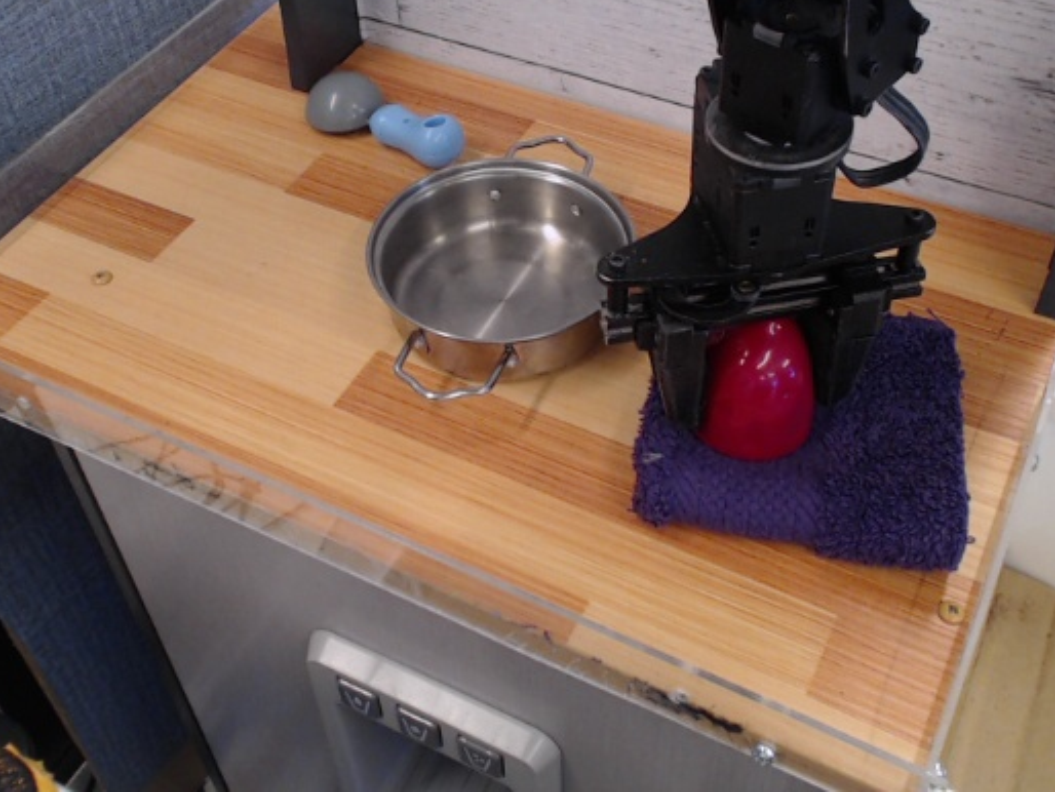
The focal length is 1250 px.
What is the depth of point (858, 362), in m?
0.40
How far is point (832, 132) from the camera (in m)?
0.34
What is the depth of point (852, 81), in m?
0.31
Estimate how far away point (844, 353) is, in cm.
39.1
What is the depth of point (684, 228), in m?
0.38
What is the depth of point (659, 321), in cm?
37.1
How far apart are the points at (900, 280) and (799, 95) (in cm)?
9.4
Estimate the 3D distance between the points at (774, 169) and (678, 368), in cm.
7.8
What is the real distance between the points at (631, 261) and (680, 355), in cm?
3.3
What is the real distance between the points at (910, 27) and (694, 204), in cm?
8.9
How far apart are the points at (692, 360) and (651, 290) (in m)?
0.03
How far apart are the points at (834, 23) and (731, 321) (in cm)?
10.6
